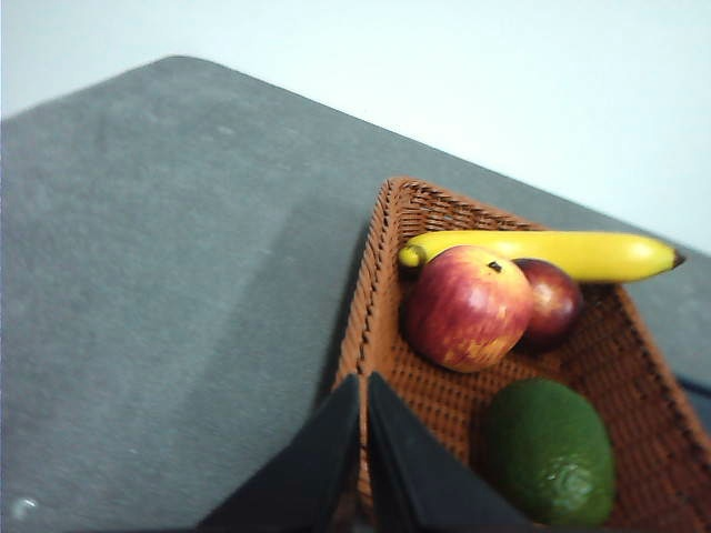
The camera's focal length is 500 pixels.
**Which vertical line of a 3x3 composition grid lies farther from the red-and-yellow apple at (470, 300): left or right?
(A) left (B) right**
(A) left

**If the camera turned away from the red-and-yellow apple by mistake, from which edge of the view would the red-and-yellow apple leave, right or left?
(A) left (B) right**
(B) right

